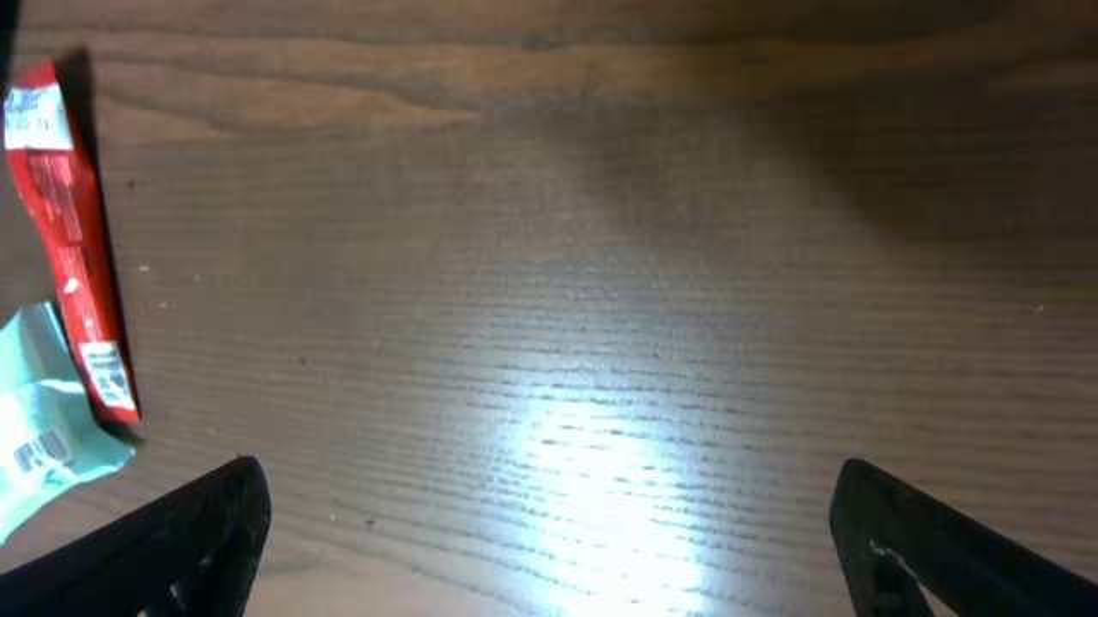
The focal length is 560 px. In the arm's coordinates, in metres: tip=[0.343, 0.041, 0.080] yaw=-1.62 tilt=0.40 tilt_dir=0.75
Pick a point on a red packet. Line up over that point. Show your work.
Red packet: pixel (47, 155)
Spot straight below the gripper: (626, 371)
Offset right in the picture ≈ -0.235 m
Offset up in the picture ≈ 0.074 m
Picture right, in the arm's axes = (cos(yaw), sin(yaw)) = (cos(-1.62), sin(-1.62)) = (-0.049, -0.999)
Picture up, in the arm's axes = (-sin(yaw), cos(yaw)) = (0.999, -0.049)
Move = offset right × picture right + offset up × picture up = -0.235 × (-0.049, -0.999) + 0.074 × (0.999, -0.049) = (0.085, 0.231) m
Goal = tip + move = (0.343, 0.041) + (0.085, 0.231) = (0.428, 0.272) m
Distance to move = √(0.085² + 0.231²) = 0.246 m
Lined up before moving (within 0.02 m)? 0.246 ≥ 0.02, so no
